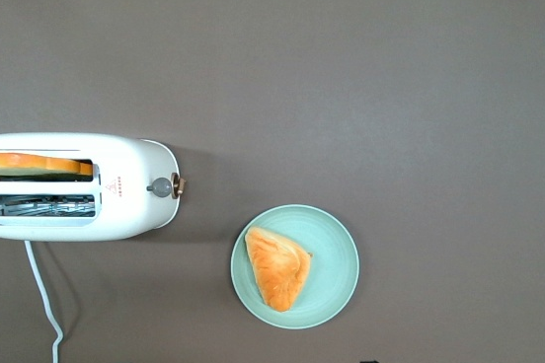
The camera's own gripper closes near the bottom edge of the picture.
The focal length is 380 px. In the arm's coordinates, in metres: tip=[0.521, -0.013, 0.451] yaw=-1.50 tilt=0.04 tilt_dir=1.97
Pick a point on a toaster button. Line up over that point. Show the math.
Toaster button: at (162, 185)
Going straight down, the gripper lands at: (279, 222)
Error right in the picture ≈ -0.137 m
Error up in the picture ≈ 0.064 m
Picture right, in the arm's axes = (cos(yaw), sin(yaw)) = (cos(-1.50), sin(-1.50)) = (0.071, -0.997)
Picture up, in the arm's axes = (-sin(yaw), cos(yaw)) = (0.997, 0.071)
Move = error right × picture right + error up × picture up = -0.137 × (0.071, -0.997) + 0.064 × (0.997, 0.071) = (0.054, 0.141) m
Goal = tip + move = (0.521, -0.013) + (0.054, 0.141) = (0.575, 0.128) m
Distance to move = √(0.054² + 0.141²) = 0.151 m
Lined up to begin with (within 0.02 m)? 0.151 ≥ 0.02, so no
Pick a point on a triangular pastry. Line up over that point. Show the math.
Triangular pastry: at (277, 266)
Going straight down, the gripper lands at: (279, 222)
Error right in the picture ≈ -0.002 m
Error up in the picture ≈ -0.061 m
Picture right, in the arm's axes = (cos(yaw), sin(yaw)) = (cos(-1.50), sin(-1.50)) = (0.071, -0.997)
Picture up, in the arm's axes = (-sin(yaw), cos(yaw)) = (0.997, 0.071)
Move = error right × picture right + error up × picture up = -0.002 × (0.071, -0.997) + (-0.061) × (0.997, 0.071) = (-0.061, -0.002) m
Goal = tip + move = (0.521, -0.013) + (-0.061, -0.002) = (0.460, -0.015) m
Distance to move = √((-0.061)² + (-0.002)²) = 0.061 m
Lined up to begin with (within 0.02 m)? 0.061 ≥ 0.02, so no
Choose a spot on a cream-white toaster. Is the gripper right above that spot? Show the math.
Cream-white toaster: at (127, 204)
Going straight down, the gripper lands at: (279, 222)
Error right in the picture ≈ -0.174 m
Error up in the picture ≈ 0.043 m
Picture right, in the arm's axes = (cos(yaw), sin(yaw)) = (cos(-1.50), sin(-1.50)) = (0.071, -0.997)
Picture up, in the arm's axes = (-sin(yaw), cos(yaw)) = (0.997, 0.071)
Move = error right × picture right + error up × picture up = -0.174 × (0.071, -0.997) + 0.043 × (0.997, 0.071) = (0.031, 0.177) m
Goal = tip + move = (0.521, -0.013) + (0.031, 0.177) = (0.552, 0.164) m
Distance to move = √(0.031² + 0.177²) = 0.180 m
Lined up (within 0.02 m)? 0.180 ≥ 0.02, so no
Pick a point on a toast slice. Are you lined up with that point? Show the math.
Toast slice: at (24, 164)
Going straight down, the gripper lands at: (279, 222)
Error right in the picture ≈ -0.250 m
Error up in the picture ≈ 0.090 m
Picture right, in the arm's axes = (cos(yaw), sin(yaw)) = (cos(-1.50), sin(-1.50)) = (0.071, -0.997)
Picture up, in the arm's axes = (-sin(yaw), cos(yaw)) = (0.997, 0.071)
Move = error right × picture right + error up × picture up = -0.250 × (0.071, -0.997) + 0.090 × (0.997, 0.071) = (0.072, 0.256) m
Goal = tip + move = (0.521, -0.013) + (0.072, 0.256) = (0.593, 0.243) m
Distance to move = √(0.072² + 0.256²) = 0.266 m
Lined up (within 0.02 m)? 0.266 ≥ 0.02, so no
